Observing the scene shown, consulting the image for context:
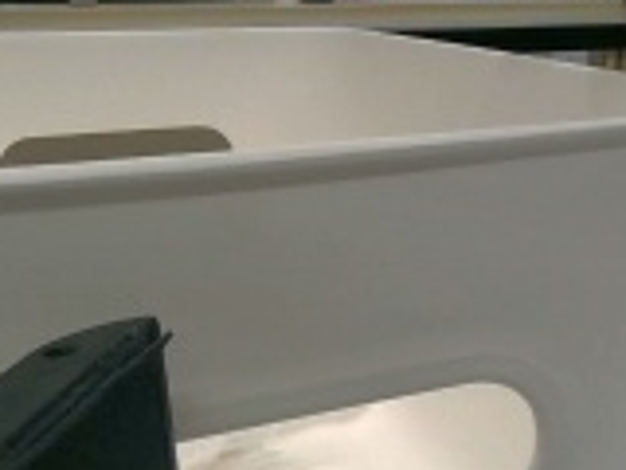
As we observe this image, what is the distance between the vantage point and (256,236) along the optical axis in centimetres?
10.7

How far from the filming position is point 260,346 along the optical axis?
4.38 inches

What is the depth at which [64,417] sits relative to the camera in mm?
70

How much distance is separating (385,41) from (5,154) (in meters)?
0.146

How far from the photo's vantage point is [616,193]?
125mm

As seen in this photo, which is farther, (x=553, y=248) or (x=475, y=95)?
(x=475, y=95)

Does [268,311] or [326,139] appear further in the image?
[326,139]

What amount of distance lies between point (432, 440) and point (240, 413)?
18.7cm

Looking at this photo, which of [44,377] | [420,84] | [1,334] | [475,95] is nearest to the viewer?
[44,377]

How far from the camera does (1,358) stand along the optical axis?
0.103 m

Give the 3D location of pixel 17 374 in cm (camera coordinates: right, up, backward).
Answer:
(-2.5, -1.2, -8.1)

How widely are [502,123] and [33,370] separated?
0.542ft

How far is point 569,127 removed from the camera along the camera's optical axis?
0.388 feet

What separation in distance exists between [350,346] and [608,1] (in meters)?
1.630

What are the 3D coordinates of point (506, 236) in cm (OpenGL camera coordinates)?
(2.8, 0.0, -11.8)

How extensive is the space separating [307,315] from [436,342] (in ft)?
0.066

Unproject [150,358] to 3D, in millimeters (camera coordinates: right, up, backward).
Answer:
(-15, -12, -88)

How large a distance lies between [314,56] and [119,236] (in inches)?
9.95

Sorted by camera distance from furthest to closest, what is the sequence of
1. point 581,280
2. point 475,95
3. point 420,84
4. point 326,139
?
point 326,139 → point 420,84 → point 475,95 → point 581,280

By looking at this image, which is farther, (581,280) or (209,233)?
(581,280)

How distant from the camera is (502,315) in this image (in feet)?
0.400

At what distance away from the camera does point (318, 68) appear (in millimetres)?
344

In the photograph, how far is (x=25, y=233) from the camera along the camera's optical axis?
0.100 meters
